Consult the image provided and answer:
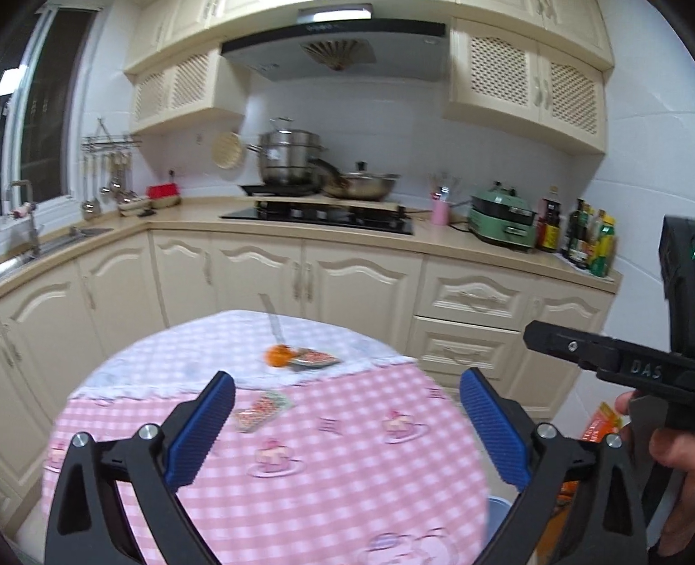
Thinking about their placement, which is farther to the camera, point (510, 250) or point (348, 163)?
point (348, 163)

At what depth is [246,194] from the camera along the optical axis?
1.07 meters

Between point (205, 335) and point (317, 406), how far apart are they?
0.822 ft

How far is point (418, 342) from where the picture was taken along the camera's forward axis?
38.29 inches

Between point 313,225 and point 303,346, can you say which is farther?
point 313,225

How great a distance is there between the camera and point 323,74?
1167 millimetres

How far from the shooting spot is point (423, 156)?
123.5cm

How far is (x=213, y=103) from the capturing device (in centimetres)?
105.5

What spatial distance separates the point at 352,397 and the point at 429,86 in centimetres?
141.5

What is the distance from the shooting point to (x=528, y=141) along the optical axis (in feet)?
3.48

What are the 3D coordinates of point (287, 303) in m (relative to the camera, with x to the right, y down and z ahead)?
(-0.227, 0.079, 1.033)

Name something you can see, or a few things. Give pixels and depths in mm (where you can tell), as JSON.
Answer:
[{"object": "green electric cooker", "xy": [505, 216], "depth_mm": 858}, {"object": "sink", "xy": [9, 268]}, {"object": "range hood", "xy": [335, 52]}, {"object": "black gas hob", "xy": [319, 214], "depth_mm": 997}, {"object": "rail", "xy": [111, 143]}, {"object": "pink checked cloth", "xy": [344, 453], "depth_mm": 261}]

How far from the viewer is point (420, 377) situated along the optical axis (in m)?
0.39

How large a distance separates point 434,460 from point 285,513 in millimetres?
168

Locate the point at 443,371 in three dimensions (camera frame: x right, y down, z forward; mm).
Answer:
(370, 340, 995)

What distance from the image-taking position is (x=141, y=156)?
4.445 feet

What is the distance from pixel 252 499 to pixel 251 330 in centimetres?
31.4

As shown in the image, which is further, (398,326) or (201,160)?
(201,160)
